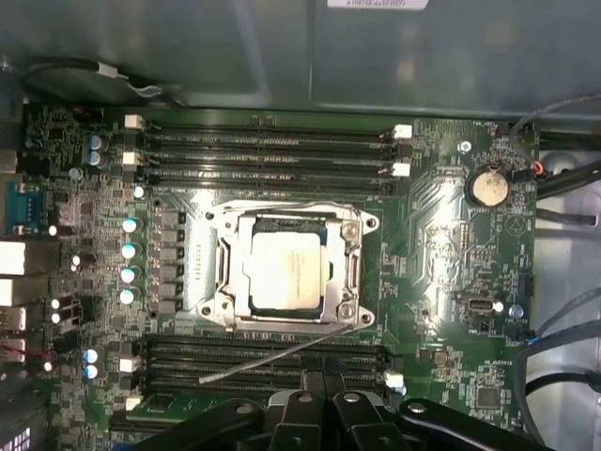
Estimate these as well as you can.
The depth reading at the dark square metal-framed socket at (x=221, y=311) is 22cm.
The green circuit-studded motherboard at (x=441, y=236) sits 22cm from the camera.
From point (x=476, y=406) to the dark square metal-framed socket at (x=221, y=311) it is 16cm.
